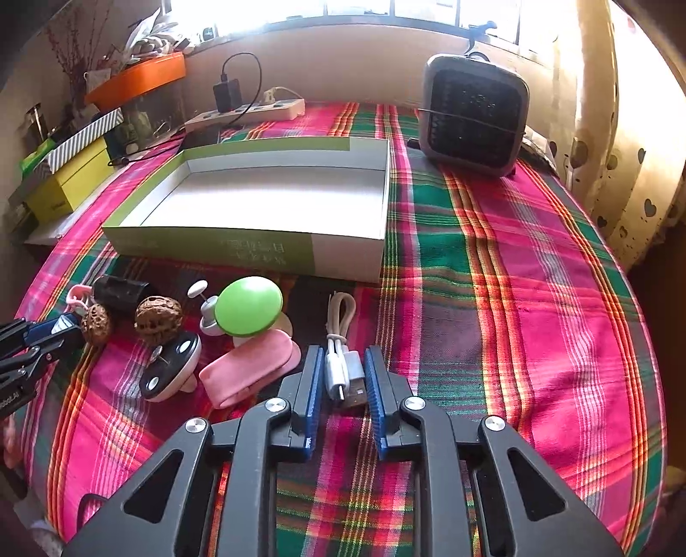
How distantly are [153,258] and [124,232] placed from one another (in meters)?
0.04

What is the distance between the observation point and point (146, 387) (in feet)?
0.32

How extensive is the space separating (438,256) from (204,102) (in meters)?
0.69

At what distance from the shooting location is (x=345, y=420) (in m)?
0.11

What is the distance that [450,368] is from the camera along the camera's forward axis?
0.12 m

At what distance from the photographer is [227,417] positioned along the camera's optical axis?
10.8 centimetres

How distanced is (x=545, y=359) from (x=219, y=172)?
0.34m

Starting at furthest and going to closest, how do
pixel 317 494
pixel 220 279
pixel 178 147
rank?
pixel 178 147 > pixel 220 279 > pixel 317 494

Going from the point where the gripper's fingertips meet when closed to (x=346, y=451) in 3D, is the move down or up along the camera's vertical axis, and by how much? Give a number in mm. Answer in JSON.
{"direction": "down", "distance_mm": 35}

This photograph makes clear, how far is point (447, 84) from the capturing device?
0.615 feet

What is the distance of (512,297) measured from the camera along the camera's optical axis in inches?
5.81

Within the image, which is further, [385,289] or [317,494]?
[385,289]

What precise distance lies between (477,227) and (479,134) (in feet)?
0.38

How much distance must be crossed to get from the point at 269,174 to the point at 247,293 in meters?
0.18

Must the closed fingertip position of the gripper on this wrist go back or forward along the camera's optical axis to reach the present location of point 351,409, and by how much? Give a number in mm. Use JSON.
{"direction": "back", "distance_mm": 18}

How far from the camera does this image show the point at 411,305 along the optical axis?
146mm

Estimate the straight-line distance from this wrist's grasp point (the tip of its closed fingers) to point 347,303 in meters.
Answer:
0.03

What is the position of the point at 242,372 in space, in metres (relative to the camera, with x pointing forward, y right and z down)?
(0.102, -0.042, 0.036)

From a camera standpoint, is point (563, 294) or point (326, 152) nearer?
point (563, 294)

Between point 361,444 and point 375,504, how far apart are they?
0.03 meters

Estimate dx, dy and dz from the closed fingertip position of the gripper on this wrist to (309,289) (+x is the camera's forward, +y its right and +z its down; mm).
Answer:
(25, -20, -36)

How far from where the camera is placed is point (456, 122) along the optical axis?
212 mm

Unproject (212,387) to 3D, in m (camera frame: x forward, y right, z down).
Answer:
(0.100, -0.056, 0.044)

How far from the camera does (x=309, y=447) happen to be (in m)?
0.06

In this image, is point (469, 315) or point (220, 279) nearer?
point (469, 315)

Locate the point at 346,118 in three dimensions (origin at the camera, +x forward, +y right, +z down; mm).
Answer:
(379, 8, -285)

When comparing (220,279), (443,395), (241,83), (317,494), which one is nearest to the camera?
(317,494)
